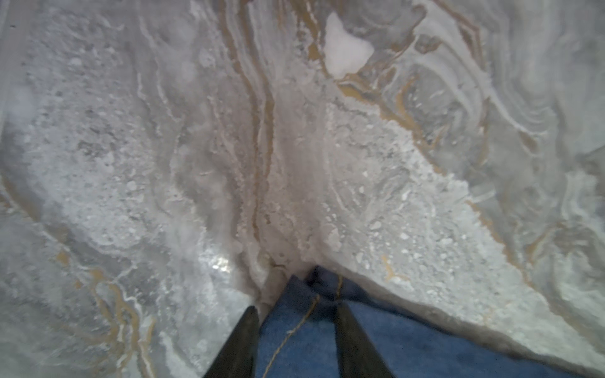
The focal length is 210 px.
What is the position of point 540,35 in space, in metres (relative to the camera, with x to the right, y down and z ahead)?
(0.100, -0.061, 0.087)

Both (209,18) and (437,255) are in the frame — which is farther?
(437,255)

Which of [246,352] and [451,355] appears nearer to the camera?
[246,352]

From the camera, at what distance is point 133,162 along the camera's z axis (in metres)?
0.087

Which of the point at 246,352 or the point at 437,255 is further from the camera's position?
the point at 437,255

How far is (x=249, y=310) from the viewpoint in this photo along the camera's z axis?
0.089 m

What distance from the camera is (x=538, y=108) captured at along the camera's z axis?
9.4cm

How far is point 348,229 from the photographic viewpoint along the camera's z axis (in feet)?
0.331

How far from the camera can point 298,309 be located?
103mm

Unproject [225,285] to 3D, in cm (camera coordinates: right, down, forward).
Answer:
(-3.5, 4.2, 10.3)

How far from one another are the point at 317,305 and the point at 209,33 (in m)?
0.117

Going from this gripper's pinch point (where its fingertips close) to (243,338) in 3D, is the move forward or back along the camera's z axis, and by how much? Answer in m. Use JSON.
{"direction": "back", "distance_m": 0.022}

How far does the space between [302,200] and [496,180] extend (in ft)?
0.305

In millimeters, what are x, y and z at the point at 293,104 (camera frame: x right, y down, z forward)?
(-2, -34, 86)

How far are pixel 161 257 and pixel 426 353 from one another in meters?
0.146

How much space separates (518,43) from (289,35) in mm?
94

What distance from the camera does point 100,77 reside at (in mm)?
80

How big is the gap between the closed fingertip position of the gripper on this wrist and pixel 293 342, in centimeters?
2.2

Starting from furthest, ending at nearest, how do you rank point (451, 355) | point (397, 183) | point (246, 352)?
point (451, 355) > point (397, 183) > point (246, 352)

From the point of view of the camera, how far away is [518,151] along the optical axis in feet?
0.322

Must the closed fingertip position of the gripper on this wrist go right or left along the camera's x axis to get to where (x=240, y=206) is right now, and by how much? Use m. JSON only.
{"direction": "left", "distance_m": 0.025}

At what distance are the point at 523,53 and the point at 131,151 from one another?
166mm

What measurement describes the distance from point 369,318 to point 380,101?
9.8cm

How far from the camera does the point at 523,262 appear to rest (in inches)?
4.44

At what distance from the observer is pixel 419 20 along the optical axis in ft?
0.271

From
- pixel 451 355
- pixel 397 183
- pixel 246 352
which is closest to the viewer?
pixel 246 352

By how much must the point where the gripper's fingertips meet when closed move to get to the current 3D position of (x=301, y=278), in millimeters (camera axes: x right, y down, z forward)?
(2, -11, 10)
